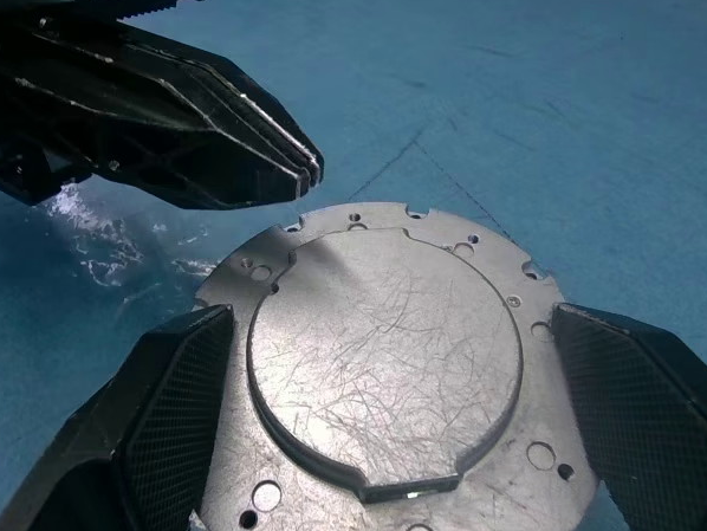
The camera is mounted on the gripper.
The range from the camera to the motor housing near column 533, row 340 is 9.7 centimeters.
The picture puts pixel column 667, row 128 at a depth of 21.7 centimeters.
The camera sees pixel column 242, row 496 at a depth of 7.6 centimeters.
The range offset of pixel column 64, row 381 beyond pixel column 41, row 117 is 4.3 centimeters.
